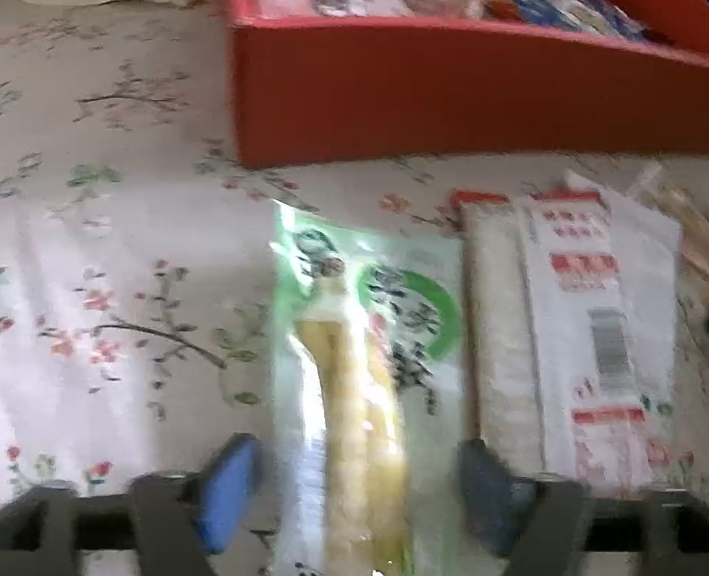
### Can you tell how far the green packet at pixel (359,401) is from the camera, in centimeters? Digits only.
14.6

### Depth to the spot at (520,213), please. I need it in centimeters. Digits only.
19.8

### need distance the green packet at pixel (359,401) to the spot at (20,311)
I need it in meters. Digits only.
0.126

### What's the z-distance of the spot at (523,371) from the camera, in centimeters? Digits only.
16.4

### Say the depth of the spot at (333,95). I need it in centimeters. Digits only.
18.2

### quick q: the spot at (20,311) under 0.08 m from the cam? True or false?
false

